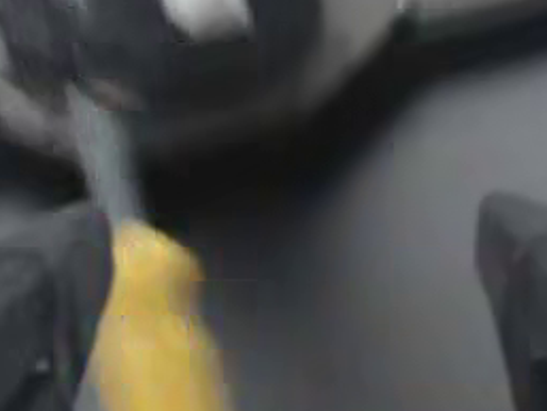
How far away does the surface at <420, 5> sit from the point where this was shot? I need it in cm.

approx. 60.3 centimetres

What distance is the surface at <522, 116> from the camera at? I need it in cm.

approx. 54.8 centimetres

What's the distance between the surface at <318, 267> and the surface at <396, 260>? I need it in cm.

approx. 2.9 centimetres

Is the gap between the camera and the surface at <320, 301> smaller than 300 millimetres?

no

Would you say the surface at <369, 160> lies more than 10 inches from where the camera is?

yes

